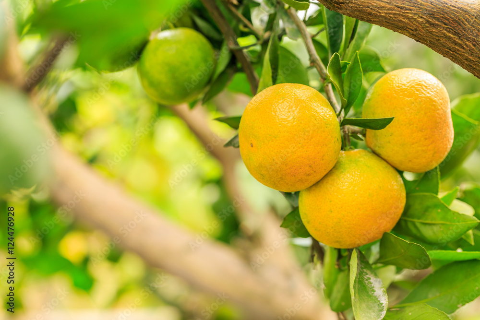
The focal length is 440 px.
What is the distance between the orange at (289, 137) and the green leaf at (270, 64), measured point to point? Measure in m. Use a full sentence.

Taking depth into account, the orange at (289, 137) and the green leaf at (270, 64) are 0.07 m apart.

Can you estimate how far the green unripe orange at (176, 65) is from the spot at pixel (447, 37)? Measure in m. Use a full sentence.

The 3D distance between the spot at pixel (447, 37) and the green unripe orange at (176, 65) comes to 0.20 m.

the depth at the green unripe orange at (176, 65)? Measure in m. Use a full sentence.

From the lens, the green unripe orange at (176, 65) is about 0.36 m away.

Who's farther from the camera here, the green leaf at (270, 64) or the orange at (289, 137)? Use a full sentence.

Between the green leaf at (270, 64) and the orange at (289, 137), the one lying at greater depth is the green leaf.

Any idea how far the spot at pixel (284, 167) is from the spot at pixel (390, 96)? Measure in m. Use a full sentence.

Going straight from the spot at pixel (284, 167) to the spot at pixel (390, 96) covers 0.09 m.

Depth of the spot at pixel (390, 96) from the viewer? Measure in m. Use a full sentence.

The distance between the lens and the spot at pixel (390, 96) is 0.29 m.

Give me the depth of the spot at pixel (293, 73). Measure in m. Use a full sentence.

Relative to the camera, the spot at pixel (293, 73) sits at a depth of 0.34 m.

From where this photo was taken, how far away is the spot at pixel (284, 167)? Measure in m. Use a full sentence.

The range from the camera to the spot at pixel (284, 167) is 0.26 m.

